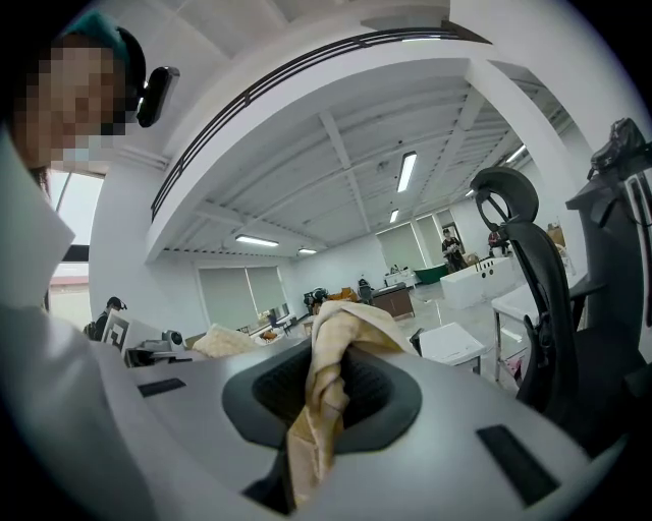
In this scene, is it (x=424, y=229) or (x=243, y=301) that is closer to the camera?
(x=243, y=301)

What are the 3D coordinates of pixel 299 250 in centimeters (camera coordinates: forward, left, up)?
(496.4, 91.6, 36.1)

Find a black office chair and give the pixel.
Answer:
[546,306]

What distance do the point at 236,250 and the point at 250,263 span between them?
0.896 metres

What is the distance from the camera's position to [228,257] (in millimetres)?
4088

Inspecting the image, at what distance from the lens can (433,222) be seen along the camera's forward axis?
15.818 feet

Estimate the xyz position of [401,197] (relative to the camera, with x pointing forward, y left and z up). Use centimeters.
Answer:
(391.5, -210.3, 180.5)

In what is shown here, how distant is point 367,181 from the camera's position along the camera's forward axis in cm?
272.5

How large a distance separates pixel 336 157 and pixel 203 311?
4.142m

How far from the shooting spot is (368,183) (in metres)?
2.818

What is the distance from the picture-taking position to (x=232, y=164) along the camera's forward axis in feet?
3.910

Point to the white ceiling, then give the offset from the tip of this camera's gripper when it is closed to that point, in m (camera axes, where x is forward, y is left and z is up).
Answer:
[290,153], offset (1.498, 0.428, 1.362)

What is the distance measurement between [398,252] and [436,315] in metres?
2.889

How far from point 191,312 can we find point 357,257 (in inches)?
194.62

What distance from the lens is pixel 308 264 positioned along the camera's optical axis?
568.7 centimetres

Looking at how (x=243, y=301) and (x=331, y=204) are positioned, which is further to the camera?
(x=243, y=301)

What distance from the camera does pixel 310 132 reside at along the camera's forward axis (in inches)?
54.64

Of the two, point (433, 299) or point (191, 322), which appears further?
point (433, 299)

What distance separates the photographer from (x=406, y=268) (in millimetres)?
4966
